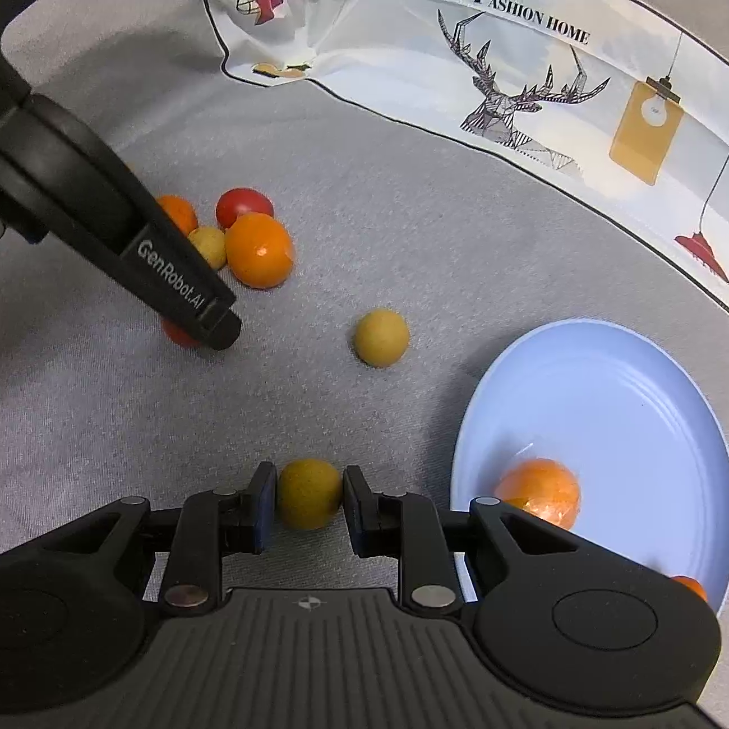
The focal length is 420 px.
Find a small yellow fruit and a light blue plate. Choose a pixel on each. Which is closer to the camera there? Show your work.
Small yellow fruit: at (309, 484), depth ≈ 13.1 cm
Light blue plate: at (590, 396), depth ≈ 19.1 cm
Comparison: 13.1 < 19.1
Closer: small yellow fruit
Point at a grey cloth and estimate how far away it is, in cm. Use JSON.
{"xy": [48, 401], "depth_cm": 19.0}
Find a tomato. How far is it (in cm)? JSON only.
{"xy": [241, 201], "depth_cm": 22.6}
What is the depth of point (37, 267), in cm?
23.3
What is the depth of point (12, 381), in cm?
19.5
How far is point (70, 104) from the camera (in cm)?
23.3
